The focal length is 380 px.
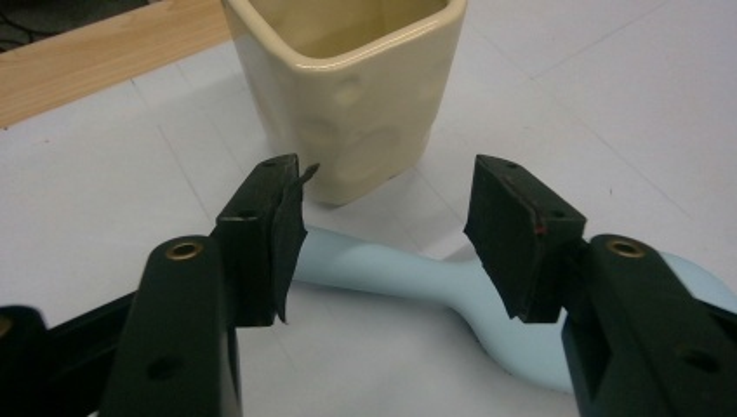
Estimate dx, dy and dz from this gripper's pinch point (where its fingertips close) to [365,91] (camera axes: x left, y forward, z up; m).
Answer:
(0.006, 0.034, 0.039)

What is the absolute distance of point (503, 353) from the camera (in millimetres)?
163

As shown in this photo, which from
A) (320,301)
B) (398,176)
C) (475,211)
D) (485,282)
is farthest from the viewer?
(398,176)

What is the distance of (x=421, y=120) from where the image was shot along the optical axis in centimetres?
18.6

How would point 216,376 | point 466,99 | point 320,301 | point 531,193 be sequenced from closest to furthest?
point 216,376 → point 531,193 → point 320,301 → point 466,99

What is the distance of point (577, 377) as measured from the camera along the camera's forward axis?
0.07 m

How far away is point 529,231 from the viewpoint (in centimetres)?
8.2

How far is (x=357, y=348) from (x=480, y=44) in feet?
0.79

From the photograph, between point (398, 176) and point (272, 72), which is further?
point (398, 176)

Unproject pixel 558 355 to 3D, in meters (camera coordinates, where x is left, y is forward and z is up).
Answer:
(-0.080, 0.157, -0.061)

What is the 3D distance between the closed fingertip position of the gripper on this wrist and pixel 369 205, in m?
0.12

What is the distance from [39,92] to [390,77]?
0.28 metres

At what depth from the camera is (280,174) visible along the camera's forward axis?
9.9 centimetres

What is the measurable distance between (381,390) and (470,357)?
47mm

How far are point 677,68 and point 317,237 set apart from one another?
0.31m

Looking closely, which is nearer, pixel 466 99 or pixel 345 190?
pixel 345 190

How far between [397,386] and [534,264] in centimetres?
12.7

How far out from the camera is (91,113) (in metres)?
0.25

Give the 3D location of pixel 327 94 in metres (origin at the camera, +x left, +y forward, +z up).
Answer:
(0.015, 0.135, 0.041)

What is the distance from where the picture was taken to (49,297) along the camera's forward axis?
0.635 ft

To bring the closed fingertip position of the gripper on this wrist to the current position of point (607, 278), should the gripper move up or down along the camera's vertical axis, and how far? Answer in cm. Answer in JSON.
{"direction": "down", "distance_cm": 1.7}

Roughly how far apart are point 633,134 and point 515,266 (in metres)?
0.23

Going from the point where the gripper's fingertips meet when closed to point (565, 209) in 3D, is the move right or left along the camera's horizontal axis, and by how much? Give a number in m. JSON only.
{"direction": "right", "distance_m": 0.038}

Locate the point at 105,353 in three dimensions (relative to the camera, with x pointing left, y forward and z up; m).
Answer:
(0.047, 0.067, -0.026)

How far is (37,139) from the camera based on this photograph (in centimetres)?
23.6

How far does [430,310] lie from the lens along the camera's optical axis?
199 mm
